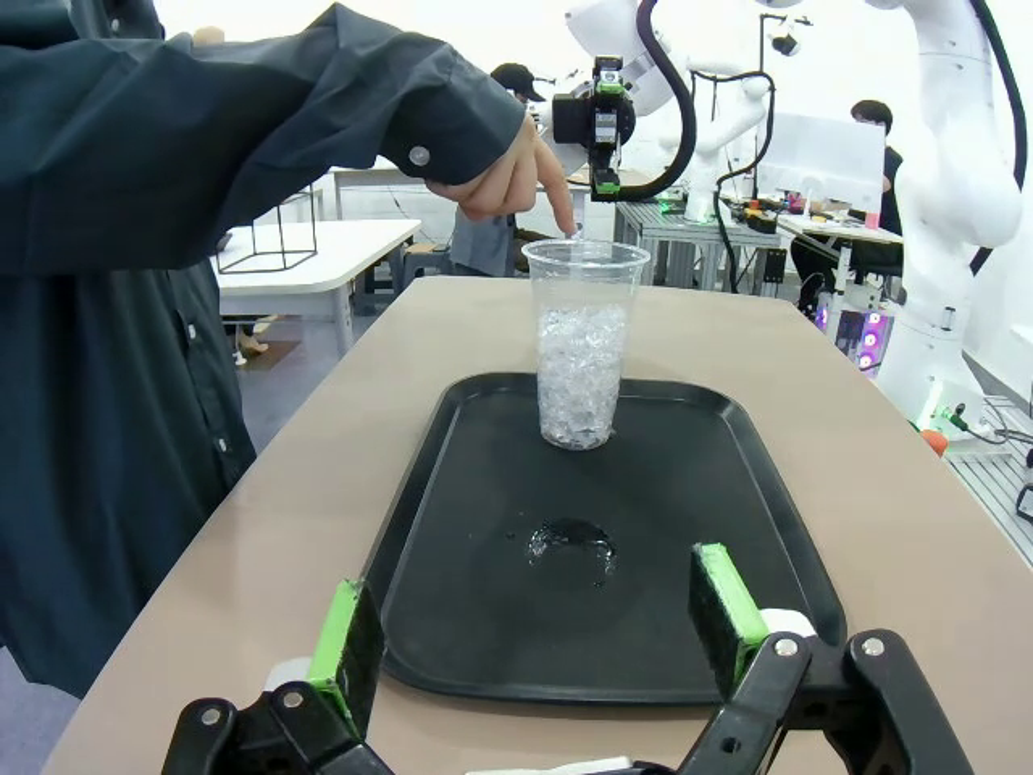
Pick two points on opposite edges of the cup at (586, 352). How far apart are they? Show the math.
Actual span ≈ 16.0 cm
Edge pixels: (586, 241), (586, 449)
Apparent span = 449 - 241 = 208 px
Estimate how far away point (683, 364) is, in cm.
60.8
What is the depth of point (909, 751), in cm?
6.4
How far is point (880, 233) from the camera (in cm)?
220.4
